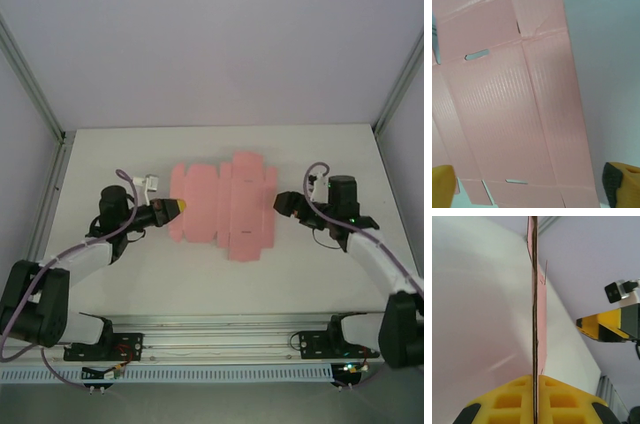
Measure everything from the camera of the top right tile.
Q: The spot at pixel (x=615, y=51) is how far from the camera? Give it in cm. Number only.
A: 22.7
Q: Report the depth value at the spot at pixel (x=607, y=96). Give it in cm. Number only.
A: 22.3
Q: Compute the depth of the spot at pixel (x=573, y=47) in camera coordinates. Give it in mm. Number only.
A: 269
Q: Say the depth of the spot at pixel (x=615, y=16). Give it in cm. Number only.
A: 23.5
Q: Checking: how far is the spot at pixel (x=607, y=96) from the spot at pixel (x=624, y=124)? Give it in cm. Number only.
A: 3.9
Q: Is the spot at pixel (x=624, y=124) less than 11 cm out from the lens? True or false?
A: false
